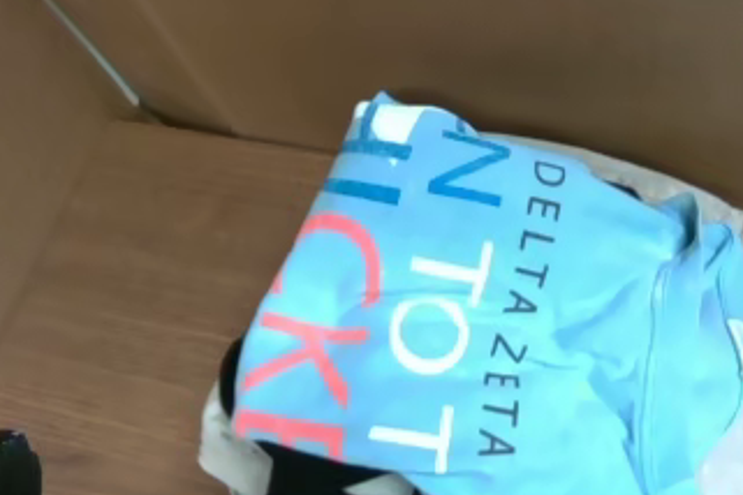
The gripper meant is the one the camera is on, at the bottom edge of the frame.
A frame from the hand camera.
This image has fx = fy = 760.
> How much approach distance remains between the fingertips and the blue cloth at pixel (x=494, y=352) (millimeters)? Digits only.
194
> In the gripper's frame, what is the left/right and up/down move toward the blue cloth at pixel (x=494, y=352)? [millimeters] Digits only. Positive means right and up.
[+40, -127]
